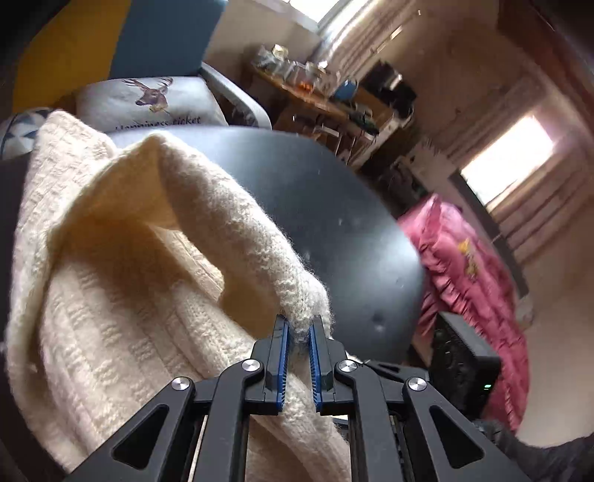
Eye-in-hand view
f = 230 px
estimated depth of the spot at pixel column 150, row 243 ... 17.8 cm.
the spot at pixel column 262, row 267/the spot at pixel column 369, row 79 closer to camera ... The spot at pixel column 262, row 267.
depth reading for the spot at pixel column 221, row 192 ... 11.5 cm.
